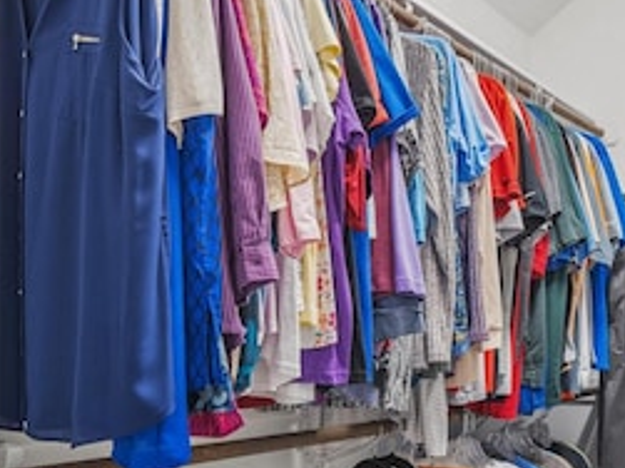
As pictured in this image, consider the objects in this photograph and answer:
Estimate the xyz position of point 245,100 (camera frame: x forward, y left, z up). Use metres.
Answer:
(1.43, 0.09, 0.20)

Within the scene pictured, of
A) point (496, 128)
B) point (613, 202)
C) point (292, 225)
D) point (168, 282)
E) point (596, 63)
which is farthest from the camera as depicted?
point (596, 63)

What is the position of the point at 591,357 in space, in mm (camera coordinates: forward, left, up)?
(2619, -851, -372)

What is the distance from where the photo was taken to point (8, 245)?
4.59 ft

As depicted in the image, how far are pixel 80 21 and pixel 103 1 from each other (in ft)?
0.15

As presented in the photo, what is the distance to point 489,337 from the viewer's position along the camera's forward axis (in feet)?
6.70

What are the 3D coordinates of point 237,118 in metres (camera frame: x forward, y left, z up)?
(1.43, 0.11, 0.17)

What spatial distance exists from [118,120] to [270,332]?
1.35ft

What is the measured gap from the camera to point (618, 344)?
2836mm

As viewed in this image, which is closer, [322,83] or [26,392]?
[26,392]

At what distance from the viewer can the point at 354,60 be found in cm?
173

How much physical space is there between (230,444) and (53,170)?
760 millimetres

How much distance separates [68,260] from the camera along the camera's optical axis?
4.26 ft

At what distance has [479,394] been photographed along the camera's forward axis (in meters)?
2.10

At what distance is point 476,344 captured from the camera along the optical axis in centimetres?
204

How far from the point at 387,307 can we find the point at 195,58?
64 centimetres

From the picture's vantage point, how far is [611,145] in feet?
11.3

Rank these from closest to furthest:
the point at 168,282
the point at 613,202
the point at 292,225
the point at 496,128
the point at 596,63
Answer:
the point at 168,282
the point at 292,225
the point at 496,128
the point at 613,202
the point at 596,63

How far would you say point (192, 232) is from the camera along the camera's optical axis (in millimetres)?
1344

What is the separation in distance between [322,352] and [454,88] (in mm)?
749

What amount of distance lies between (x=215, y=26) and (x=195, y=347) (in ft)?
1.61

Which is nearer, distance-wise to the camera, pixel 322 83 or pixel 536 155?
pixel 322 83

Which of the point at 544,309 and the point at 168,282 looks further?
the point at 544,309
